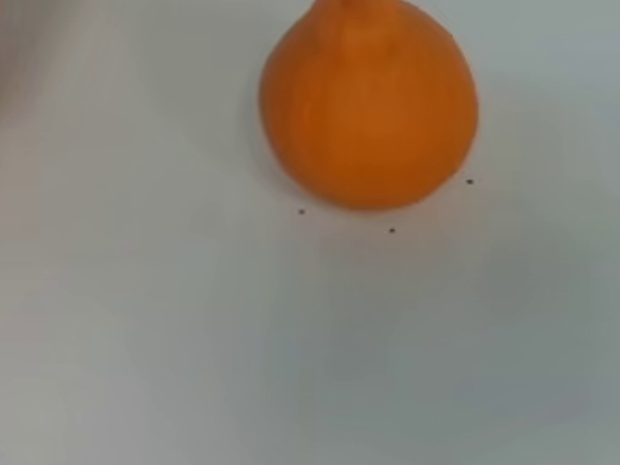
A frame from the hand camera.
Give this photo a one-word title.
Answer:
Orange
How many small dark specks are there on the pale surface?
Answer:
Three
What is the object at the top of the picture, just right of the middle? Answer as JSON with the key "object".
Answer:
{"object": "rounded orange object with a narrow neck, like a piece of citrus fruit"}
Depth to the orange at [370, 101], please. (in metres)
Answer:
0.446
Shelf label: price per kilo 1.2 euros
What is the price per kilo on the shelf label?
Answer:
1.2 euros
